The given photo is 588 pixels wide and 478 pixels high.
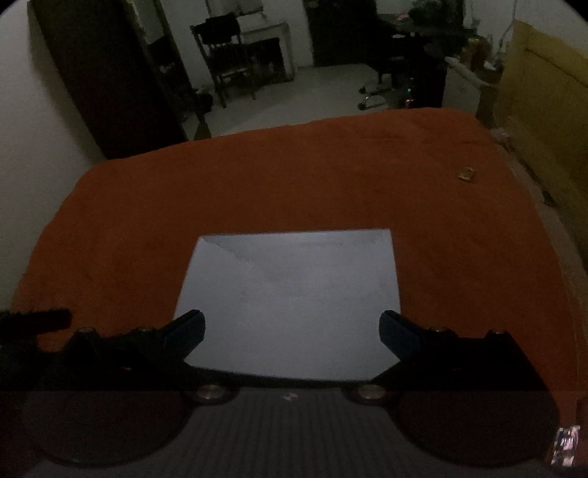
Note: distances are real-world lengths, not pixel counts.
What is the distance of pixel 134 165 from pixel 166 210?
20.59 inches

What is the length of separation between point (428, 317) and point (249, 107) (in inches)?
96.60

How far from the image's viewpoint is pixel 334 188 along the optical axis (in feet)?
2.515

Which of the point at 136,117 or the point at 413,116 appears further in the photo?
the point at 136,117

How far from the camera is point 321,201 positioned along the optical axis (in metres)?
0.746

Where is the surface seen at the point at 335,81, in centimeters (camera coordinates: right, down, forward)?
(37.9, -177.2, 238.3)

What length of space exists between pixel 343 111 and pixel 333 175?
1.488m

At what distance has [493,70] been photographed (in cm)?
78.2

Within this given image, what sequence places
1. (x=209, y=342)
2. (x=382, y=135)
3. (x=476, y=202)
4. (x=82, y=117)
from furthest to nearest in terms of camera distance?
(x=82, y=117) > (x=382, y=135) > (x=476, y=202) > (x=209, y=342)

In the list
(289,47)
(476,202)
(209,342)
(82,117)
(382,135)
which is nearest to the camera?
(209,342)

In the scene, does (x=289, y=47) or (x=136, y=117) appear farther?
(x=289, y=47)

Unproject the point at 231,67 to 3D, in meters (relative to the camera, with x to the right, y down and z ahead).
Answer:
(-0.686, -1.942, 2.308)

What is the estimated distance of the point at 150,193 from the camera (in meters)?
0.934

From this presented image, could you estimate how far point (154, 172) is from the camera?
3.353 ft

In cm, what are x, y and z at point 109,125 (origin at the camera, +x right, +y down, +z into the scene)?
(-125.0, -86.1, 135.5)

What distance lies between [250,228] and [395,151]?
1.727ft

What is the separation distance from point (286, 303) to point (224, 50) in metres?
2.805

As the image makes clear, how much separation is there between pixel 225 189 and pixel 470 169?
0.792 meters

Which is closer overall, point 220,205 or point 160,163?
point 220,205

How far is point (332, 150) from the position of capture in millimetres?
871

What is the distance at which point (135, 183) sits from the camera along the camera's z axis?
1.006m

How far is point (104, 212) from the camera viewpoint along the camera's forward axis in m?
0.938

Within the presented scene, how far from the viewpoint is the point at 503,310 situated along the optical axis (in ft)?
1.575
